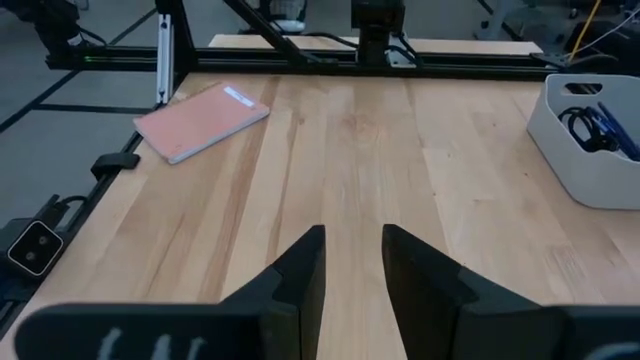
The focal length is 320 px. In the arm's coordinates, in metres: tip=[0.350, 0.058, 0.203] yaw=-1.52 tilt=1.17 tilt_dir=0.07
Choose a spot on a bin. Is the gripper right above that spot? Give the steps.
Bin: pixel (579, 171)
Where the gripper would land: below the image
Error right in the image ≈ 0.283 m
Error up in the image ≈ 0.216 m
Image right, in the arm's axes = (cos(yaw), sin(yaw)) = (cos(-1.52), sin(-1.52)) = (0.051, -0.999)
Image up, in the arm's axes = (-sin(yaw), cos(yaw)) = (0.999, 0.051)
Move = error right × image right + error up × image up = 0.283 × (0.051, -0.999) + 0.216 × (0.999, 0.051) = (0.230, -0.272) m
Goal = tip + move = (0.350, 0.058) + (0.230, -0.272) = (0.580, -0.214) m
Length of the move = √(0.230² + (-0.272)²) = 0.356 m
Lined up (within 0.02 m)? 0.356 ≥ 0.02, so no
